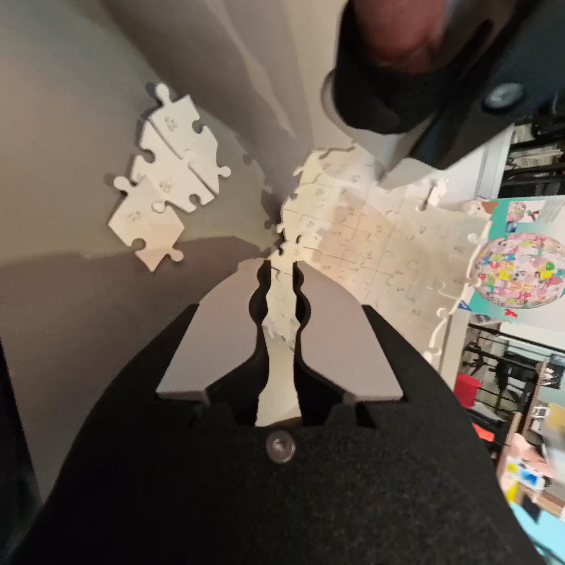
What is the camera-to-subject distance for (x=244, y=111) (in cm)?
13.1

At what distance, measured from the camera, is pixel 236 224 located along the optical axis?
142 mm

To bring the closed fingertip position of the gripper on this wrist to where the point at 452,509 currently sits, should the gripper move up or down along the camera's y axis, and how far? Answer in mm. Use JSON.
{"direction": "down", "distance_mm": 50}

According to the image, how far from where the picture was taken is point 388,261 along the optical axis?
0.553 ft

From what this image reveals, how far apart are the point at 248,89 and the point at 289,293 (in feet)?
0.399

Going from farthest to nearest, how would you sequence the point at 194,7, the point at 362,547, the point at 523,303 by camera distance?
the point at 523,303
the point at 194,7
the point at 362,547

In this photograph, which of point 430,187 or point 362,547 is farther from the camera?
point 430,187

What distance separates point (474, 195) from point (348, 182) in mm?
418

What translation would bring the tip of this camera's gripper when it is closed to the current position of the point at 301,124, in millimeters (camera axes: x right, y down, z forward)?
(13, -94, 14)

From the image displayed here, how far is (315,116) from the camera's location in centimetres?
16.3

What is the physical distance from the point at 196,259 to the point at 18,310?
2.78 inches

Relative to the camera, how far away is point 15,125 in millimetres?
81

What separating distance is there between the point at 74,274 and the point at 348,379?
11.5 cm

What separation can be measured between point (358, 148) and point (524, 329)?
21.816 feet

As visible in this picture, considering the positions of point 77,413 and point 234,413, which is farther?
point 77,413

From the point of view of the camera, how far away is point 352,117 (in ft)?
0.267

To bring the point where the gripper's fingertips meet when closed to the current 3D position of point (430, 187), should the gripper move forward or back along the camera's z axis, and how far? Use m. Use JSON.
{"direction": "forward", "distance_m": 0.160}

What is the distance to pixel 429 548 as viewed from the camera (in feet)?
0.123

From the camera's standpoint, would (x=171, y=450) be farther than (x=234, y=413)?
No

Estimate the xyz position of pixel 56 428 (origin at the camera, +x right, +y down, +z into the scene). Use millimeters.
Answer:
(-101, 65, 105)

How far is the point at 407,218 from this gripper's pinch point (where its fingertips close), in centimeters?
8.9

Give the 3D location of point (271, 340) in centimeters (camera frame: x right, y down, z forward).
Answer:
(-0.8, 4.4, 18.0)

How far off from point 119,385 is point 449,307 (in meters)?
0.162

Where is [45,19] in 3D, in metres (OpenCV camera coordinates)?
(-0.081, -0.090, 0.081)

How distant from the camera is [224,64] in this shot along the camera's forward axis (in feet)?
0.392

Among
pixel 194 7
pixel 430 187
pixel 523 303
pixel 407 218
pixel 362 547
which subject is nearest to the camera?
pixel 362 547

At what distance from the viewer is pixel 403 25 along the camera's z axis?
60 millimetres
